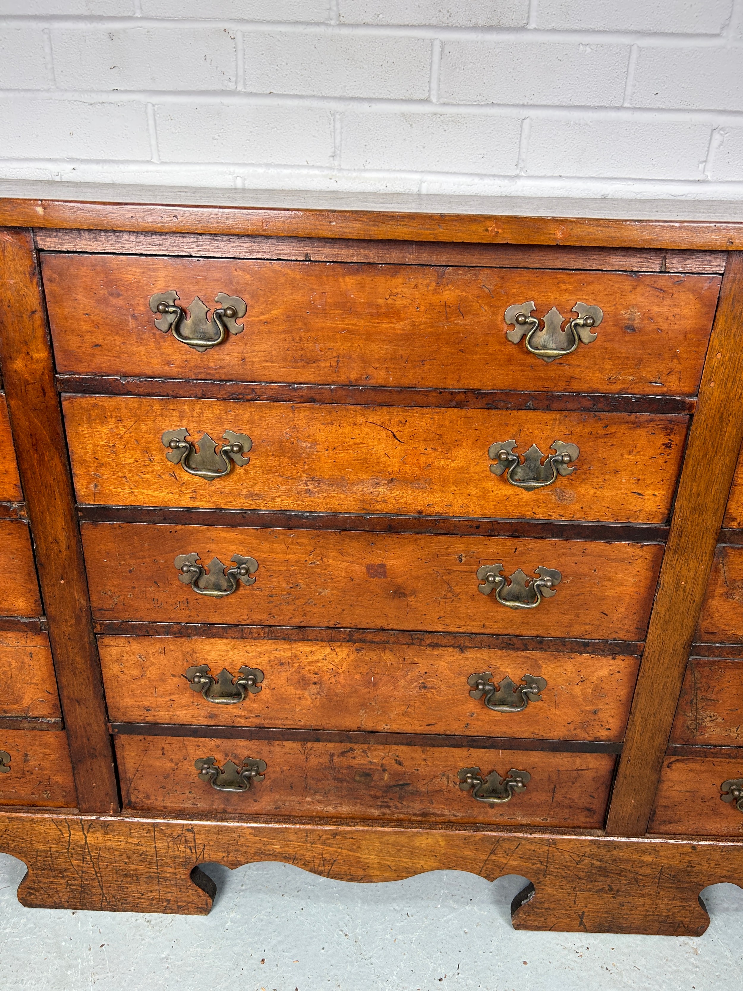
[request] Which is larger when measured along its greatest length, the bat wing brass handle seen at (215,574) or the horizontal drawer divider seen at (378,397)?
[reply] horizontal drawer divider
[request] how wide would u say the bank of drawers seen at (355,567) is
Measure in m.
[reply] 0.653
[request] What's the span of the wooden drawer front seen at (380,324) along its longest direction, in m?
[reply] 0.668
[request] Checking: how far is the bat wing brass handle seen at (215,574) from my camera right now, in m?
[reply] 0.923
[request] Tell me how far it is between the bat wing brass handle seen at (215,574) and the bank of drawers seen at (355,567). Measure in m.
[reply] 0.159
